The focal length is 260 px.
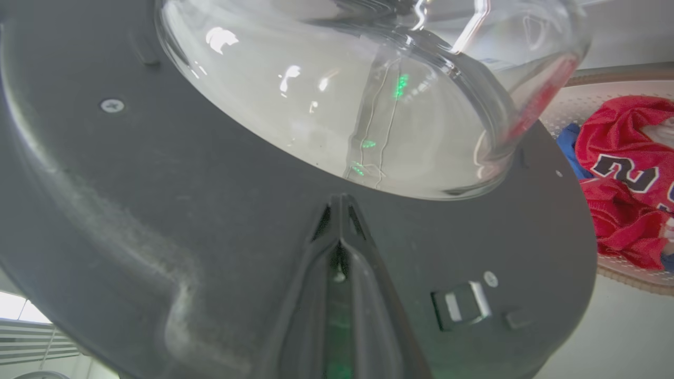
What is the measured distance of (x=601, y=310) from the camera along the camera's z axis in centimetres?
39.2

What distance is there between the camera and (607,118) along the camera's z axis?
0.35m

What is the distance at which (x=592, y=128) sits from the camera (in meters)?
0.36

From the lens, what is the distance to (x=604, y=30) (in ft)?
1.04

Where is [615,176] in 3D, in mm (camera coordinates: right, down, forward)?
(377, -14, 329)

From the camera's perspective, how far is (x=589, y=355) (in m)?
0.39

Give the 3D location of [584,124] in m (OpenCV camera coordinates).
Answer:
(0.373, -0.092, 0.372)

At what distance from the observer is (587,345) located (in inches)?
15.70

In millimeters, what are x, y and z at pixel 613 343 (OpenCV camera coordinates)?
(431, 244, 369)

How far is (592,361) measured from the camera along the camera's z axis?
0.39m

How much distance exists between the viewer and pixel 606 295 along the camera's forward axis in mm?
389

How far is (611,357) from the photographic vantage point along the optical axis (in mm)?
368
